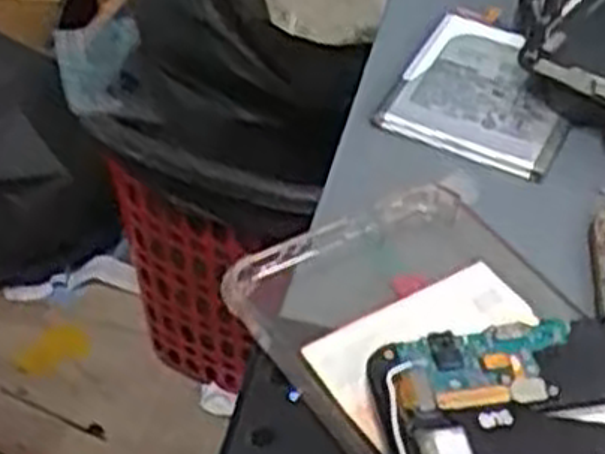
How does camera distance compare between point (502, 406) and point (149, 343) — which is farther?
point (149, 343)

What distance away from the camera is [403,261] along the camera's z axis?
339mm

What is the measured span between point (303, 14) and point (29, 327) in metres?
0.571

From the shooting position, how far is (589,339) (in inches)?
11.28

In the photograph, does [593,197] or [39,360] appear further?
[39,360]

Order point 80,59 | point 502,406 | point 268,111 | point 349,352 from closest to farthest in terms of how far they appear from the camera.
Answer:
point 502,406 < point 349,352 < point 268,111 < point 80,59

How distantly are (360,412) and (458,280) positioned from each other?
5.5 cm

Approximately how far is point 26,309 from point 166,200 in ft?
1.224

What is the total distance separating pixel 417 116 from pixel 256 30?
0.446 m

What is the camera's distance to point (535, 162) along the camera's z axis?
37.5 centimetres

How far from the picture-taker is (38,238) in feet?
3.867

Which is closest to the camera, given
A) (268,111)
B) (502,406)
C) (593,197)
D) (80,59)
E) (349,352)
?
(502,406)

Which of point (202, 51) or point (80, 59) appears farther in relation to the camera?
point (80, 59)

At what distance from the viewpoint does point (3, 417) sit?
115.9 cm

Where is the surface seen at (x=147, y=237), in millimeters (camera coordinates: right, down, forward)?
(-146, 10, 1045)

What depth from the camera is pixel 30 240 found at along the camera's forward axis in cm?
117.9

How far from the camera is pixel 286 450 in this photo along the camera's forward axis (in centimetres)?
27.5

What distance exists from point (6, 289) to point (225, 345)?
0.323 metres

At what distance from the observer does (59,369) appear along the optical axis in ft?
3.966

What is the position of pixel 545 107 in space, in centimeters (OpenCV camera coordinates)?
(8.5, -4.2, 39.3)

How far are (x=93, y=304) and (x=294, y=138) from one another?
494 mm

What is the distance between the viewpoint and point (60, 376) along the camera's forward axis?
1.200m

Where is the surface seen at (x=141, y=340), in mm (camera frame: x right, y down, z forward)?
(-179, 127, 1227)
